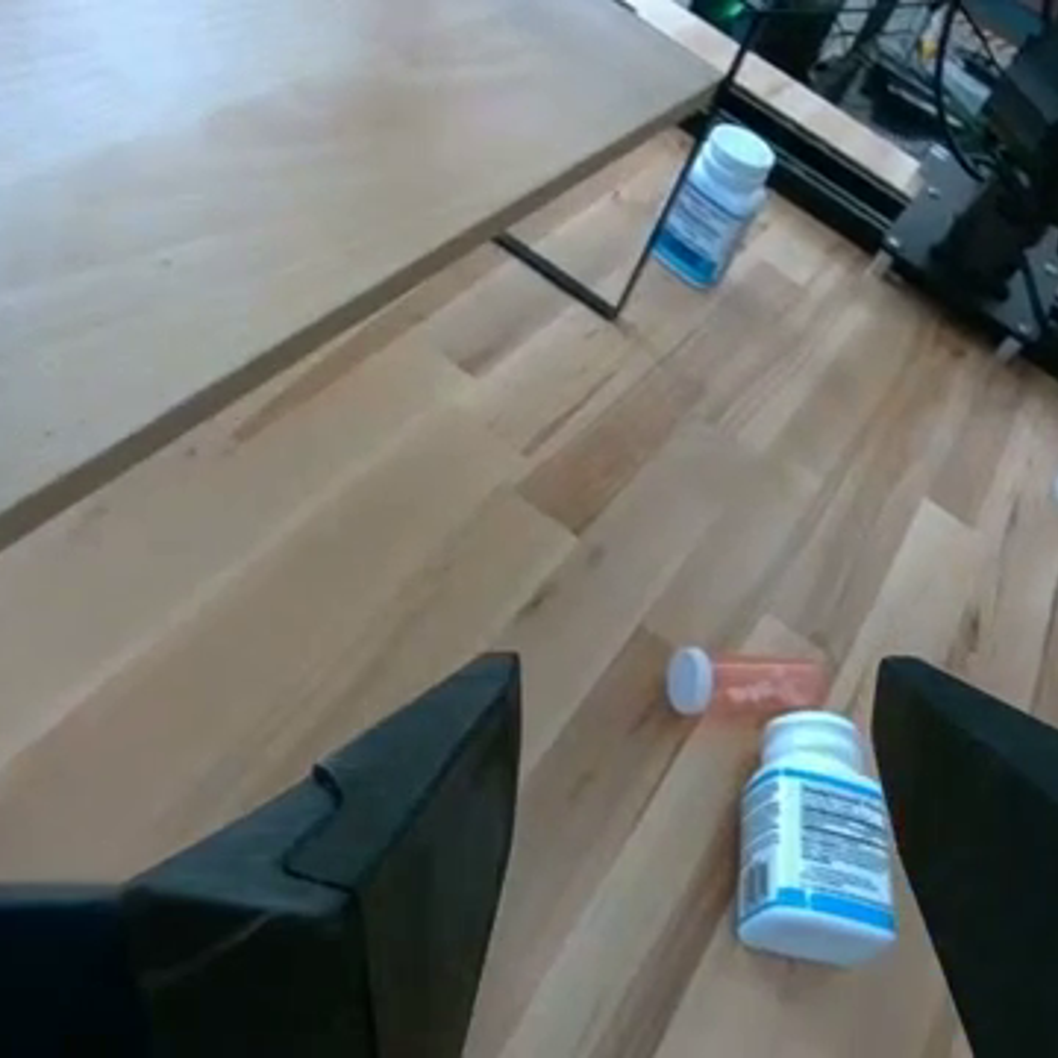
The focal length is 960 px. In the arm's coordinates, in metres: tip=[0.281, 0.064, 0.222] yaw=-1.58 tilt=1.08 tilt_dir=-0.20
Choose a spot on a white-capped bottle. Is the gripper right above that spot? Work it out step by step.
White-capped bottle: pixel (815, 833)
Spot straight below the gripper: below the picture
Error right in the picture: about 0.131 m
Error up in the picture: about 0.080 m
Picture right, in the arm's axes = (cos(yaw), sin(yaw)) = (cos(-1.58), sin(-1.58)) = (-0.009, -1.000)
Picture up, in the arm's axes = (-sin(yaw), cos(yaw)) = (1.000, -0.009)
Move = error right * picture right + error up * picture up = 0.131 * (-0.009, -1.000) + 0.080 * (1.000, -0.009) = (0.079, -0.132) m
Goal = tip + move = (0.281, 0.064) + (0.079, -0.132) = (0.360, -0.068) m
Length of the move = sqrt(0.079^2 + (-0.132)^2) = 0.154 m
Lined up (within 0.02 m)? 0.154 >= 0.02, so no
